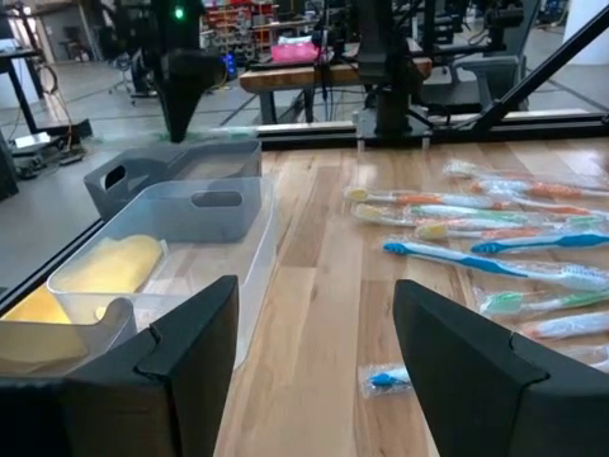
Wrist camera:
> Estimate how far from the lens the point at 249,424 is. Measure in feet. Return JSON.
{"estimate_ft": 0.9}
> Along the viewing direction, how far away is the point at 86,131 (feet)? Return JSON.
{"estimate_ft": 12.5}
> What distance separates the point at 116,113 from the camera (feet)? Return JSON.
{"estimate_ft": 14.0}
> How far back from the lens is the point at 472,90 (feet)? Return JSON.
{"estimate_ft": 6.9}
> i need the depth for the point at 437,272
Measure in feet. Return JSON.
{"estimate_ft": 1.3}
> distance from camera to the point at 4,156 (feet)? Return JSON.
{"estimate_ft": 10.1}
